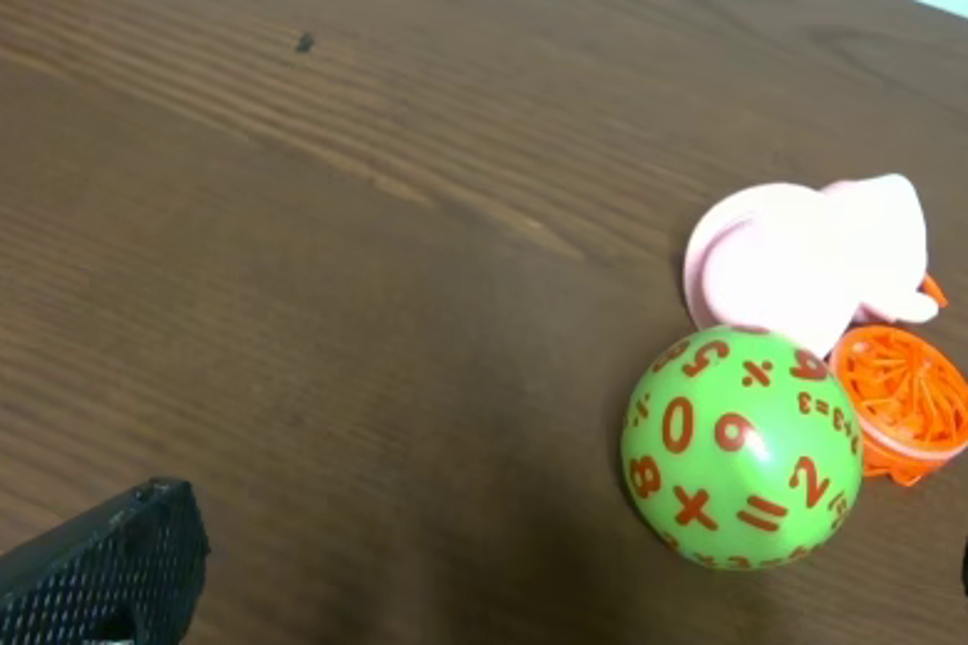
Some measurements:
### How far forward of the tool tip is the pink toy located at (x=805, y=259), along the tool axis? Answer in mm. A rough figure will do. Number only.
166

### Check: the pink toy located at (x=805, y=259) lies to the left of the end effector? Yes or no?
no

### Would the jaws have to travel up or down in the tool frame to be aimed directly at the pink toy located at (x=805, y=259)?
down

